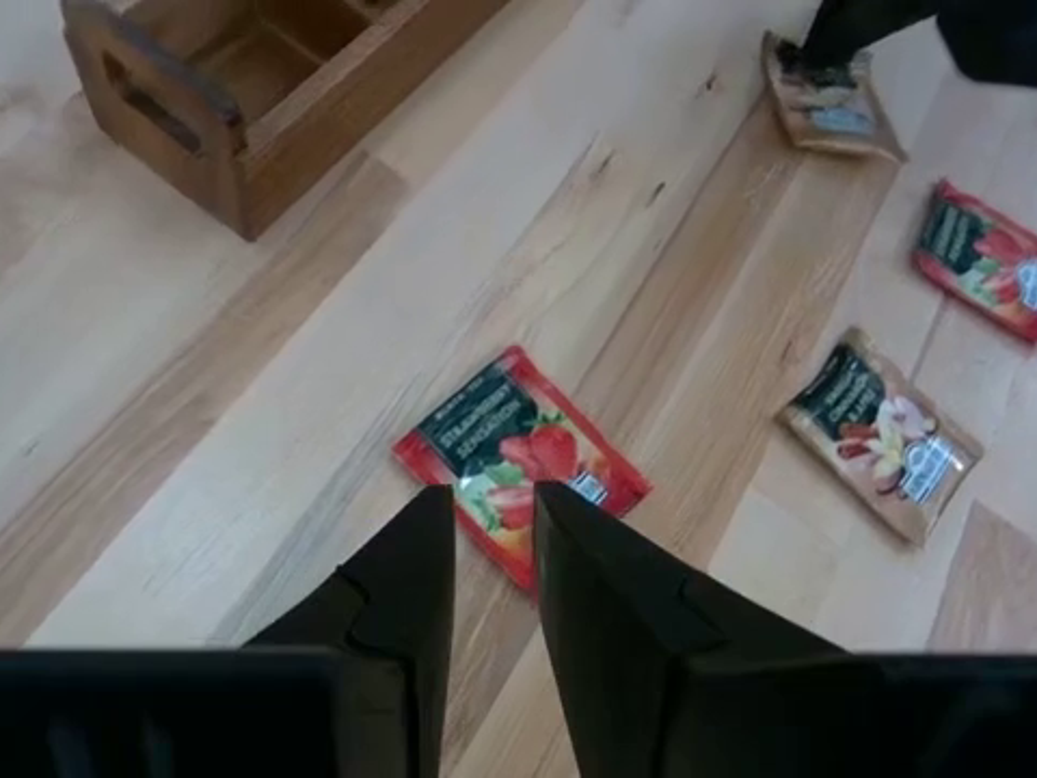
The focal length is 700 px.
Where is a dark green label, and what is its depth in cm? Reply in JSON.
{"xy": [841, 400], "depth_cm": 29.0}
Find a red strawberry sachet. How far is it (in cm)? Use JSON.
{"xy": [984, 258], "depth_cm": 33.1}
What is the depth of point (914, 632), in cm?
26.5
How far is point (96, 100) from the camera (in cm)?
25.6
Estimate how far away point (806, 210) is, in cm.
32.7
